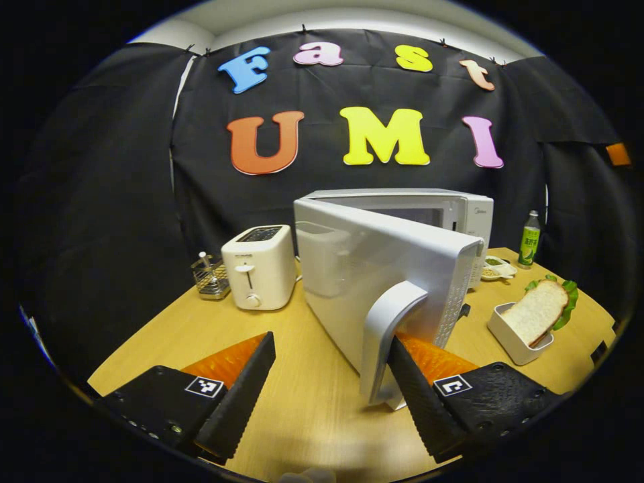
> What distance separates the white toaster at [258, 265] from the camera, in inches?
Around 14.6 in.
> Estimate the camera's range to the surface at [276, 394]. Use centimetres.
The surface at [276, 394] sits about 20.4 cm away.
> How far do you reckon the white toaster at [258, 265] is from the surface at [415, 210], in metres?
Around 0.319 m.
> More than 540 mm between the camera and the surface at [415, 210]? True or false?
false
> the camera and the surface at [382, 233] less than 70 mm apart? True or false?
false
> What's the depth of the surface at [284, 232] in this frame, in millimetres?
It's 476 mm away.
